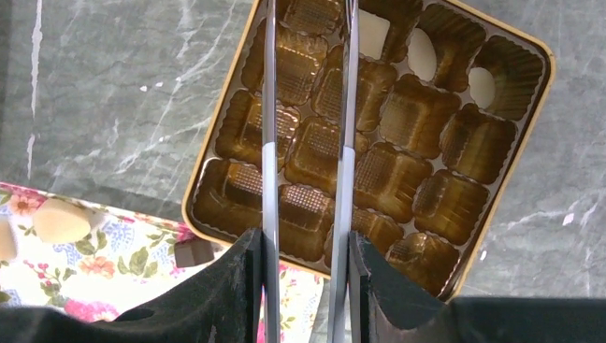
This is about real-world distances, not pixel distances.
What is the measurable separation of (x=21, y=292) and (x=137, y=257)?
0.084 meters

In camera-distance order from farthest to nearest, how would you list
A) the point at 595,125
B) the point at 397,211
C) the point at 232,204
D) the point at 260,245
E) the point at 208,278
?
the point at 595,125 > the point at 232,204 > the point at 397,211 > the point at 260,245 > the point at 208,278

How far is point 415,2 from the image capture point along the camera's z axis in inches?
9.32

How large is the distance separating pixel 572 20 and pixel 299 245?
0.854 ft

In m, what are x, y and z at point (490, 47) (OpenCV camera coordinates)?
(0.116, -0.077, 0.246)

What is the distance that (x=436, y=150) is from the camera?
24.7 centimetres

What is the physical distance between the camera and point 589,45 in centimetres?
29.6

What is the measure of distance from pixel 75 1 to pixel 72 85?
0.054m

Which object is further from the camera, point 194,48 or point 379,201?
point 194,48

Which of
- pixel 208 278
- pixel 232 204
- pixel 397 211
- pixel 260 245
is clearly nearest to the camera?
pixel 208 278

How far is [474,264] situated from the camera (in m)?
0.312

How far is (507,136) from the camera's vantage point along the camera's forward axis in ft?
0.820

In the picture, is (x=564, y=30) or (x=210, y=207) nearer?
(x=210, y=207)

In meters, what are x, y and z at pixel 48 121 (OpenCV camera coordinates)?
(-0.171, -0.034, 0.283)

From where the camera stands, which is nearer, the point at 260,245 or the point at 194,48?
the point at 260,245

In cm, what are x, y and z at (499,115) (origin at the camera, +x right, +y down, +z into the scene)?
(12.4, -3.5, 25.0)

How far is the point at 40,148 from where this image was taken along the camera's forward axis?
285mm

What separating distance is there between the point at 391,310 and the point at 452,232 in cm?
20.1

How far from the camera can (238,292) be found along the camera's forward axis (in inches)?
3.97

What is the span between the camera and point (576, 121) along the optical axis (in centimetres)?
30.2

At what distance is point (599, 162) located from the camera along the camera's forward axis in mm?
307

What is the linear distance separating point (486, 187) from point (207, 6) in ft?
0.717

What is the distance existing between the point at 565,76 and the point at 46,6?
36.7 cm
